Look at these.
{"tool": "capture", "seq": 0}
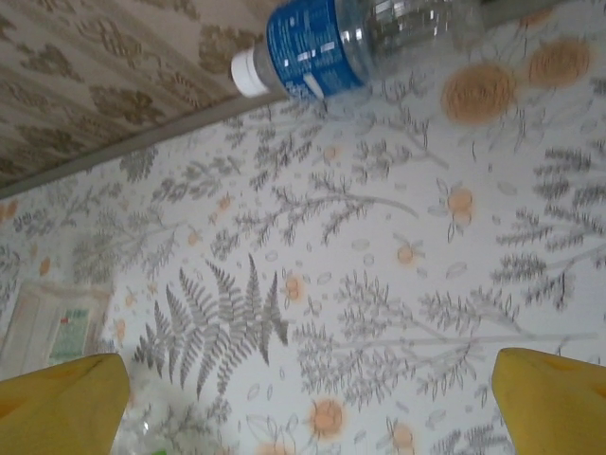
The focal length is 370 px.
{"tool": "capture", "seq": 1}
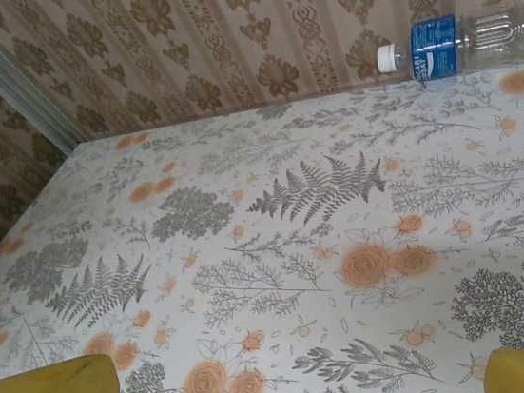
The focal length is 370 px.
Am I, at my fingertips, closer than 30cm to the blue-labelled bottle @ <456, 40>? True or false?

false

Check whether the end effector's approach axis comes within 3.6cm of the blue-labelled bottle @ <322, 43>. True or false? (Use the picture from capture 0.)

false

